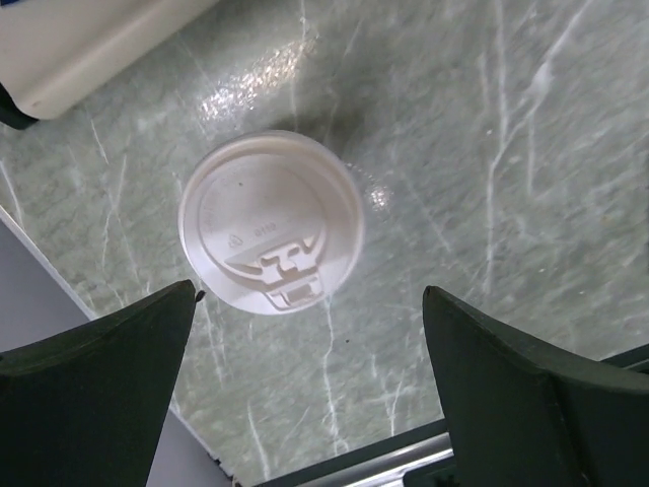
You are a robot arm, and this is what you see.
depth of the point at x=283, y=364 - 35.9cm
depth of the point at x=65, y=144 - 28.0cm
depth of the point at x=342, y=188 - 17.7cm
depth of the point at x=121, y=137 - 27.9cm
depth of the point at x=566, y=272 - 32.5cm
depth of the point at x=269, y=149 - 16.7cm
camera range to the point at x=628, y=54 - 26.1cm
measured distance the point at x=342, y=188 to the point at x=65, y=144 - 22.3cm
